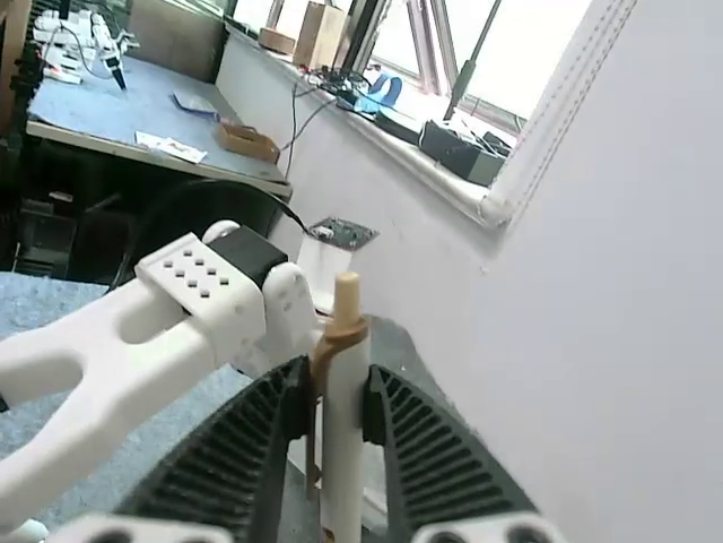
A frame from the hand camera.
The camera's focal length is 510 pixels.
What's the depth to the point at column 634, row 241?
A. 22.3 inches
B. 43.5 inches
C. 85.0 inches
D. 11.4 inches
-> A
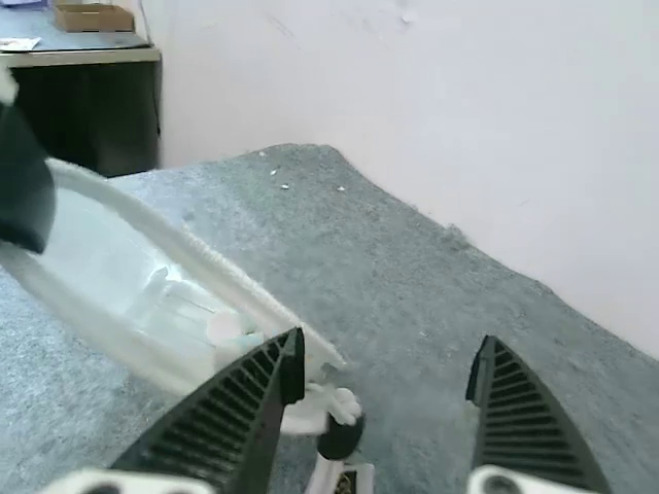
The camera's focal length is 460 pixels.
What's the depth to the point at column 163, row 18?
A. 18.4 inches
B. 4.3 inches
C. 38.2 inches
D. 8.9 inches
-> C
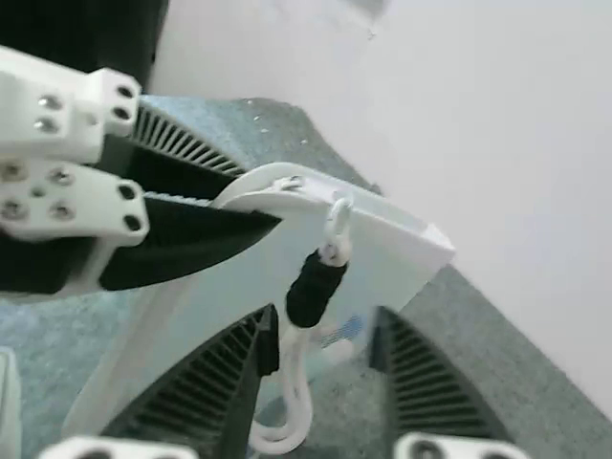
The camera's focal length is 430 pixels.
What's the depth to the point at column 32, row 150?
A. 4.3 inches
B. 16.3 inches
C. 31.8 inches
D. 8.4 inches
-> A
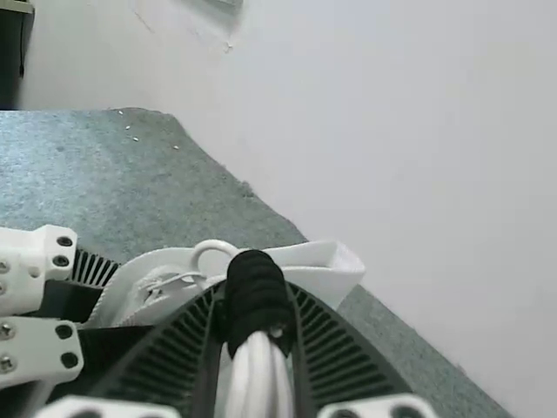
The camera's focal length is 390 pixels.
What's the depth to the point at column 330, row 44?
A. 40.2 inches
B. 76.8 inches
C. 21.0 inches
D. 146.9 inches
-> C
